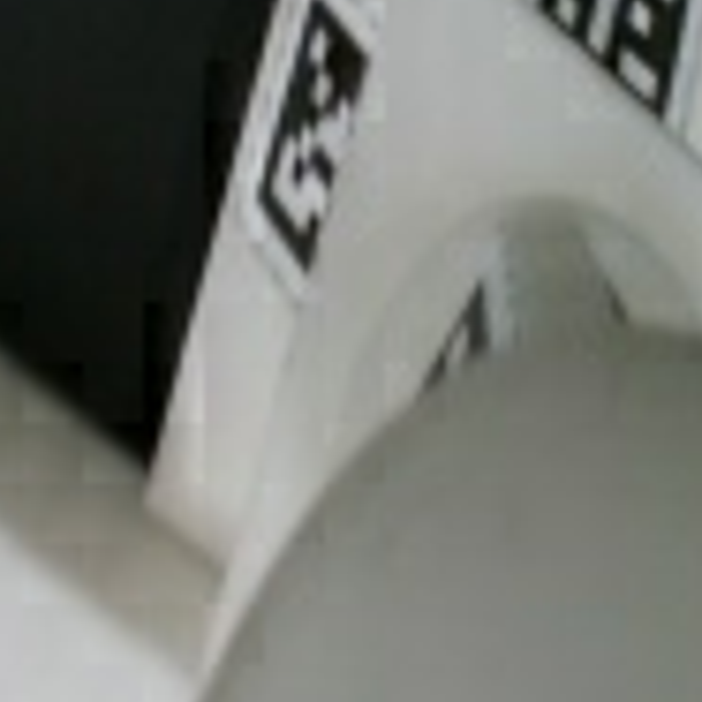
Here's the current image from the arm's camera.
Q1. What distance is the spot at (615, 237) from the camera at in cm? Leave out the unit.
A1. 12.4

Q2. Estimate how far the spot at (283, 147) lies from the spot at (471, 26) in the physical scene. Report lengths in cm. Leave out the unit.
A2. 6.3

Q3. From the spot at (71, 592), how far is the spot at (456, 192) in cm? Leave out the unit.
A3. 7.7

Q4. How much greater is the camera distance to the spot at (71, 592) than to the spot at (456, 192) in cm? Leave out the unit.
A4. 5.1

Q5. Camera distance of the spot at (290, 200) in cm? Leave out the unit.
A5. 18.3

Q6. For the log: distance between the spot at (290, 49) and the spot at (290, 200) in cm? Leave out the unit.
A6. 1.3

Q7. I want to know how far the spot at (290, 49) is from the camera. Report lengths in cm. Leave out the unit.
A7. 18.0

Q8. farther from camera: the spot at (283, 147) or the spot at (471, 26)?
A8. spot at (283, 147)

